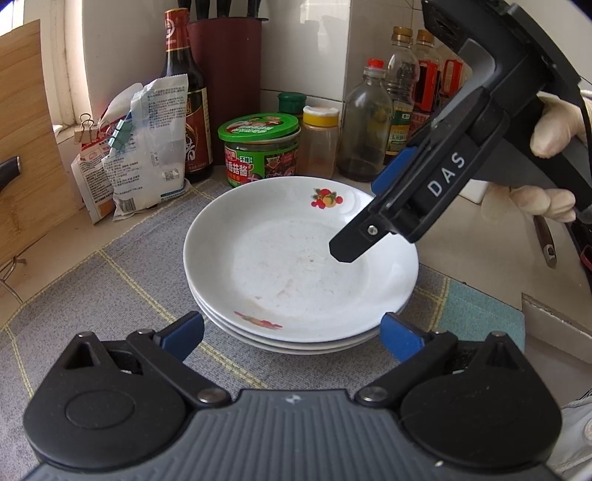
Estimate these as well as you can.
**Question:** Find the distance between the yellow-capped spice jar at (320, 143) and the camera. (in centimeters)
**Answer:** 34.6 cm

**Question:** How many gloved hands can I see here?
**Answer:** There is one gloved hand in view.

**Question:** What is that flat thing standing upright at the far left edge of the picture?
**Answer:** It is a wooden board that looks like a cutting board.

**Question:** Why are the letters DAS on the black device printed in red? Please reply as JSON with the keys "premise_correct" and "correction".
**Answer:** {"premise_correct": false, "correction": "The letters DAS are white, not red."}

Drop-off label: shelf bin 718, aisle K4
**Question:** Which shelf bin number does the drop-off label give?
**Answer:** Shelf bin 718

